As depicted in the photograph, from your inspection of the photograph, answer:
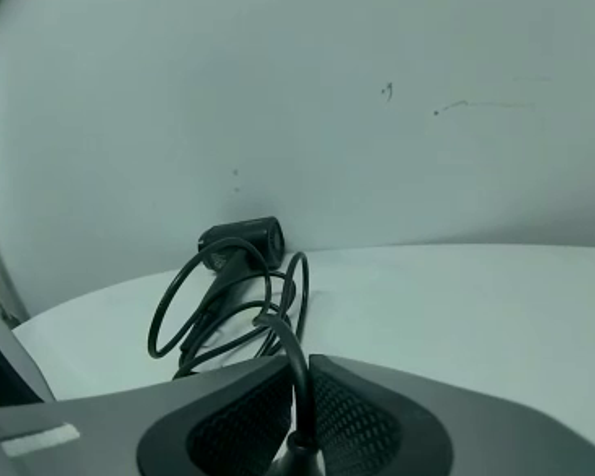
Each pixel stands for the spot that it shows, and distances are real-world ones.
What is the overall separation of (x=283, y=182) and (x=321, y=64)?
16.9 centimetres

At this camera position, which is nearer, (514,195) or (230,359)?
(230,359)

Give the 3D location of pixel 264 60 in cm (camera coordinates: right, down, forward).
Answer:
(-4.6, -24.4, 29.3)

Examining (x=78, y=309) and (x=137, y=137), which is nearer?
(x=78, y=309)

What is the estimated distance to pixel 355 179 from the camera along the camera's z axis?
0.319 meters

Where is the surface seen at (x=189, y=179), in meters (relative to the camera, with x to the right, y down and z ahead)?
(-0.185, -0.101, 0.394)

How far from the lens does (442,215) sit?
30.0cm

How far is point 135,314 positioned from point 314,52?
0.418 m

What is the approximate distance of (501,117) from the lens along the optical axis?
0.766ft

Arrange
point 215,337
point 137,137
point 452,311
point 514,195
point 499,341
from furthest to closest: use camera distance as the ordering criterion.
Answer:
point 137,137
point 514,195
point 215,337
point 452,311
point 499,341

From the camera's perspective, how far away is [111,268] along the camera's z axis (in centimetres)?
56.7

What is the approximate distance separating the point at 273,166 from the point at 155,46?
31.0 cm

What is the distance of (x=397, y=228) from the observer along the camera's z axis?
0.326 m

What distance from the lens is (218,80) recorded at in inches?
12.57

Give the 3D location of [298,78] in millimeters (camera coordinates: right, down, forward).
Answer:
(1, -211, 291)

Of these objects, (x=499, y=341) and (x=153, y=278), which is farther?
(x=153, y=278)

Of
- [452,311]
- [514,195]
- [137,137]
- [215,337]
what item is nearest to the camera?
[452,311]

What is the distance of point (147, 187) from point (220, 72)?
25.9cm

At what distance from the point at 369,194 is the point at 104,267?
0.698 m

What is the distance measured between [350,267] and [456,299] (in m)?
0.133

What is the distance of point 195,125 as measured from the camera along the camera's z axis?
356 mm

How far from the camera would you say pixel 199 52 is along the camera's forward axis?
31.0 cm

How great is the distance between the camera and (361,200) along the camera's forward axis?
327 mm
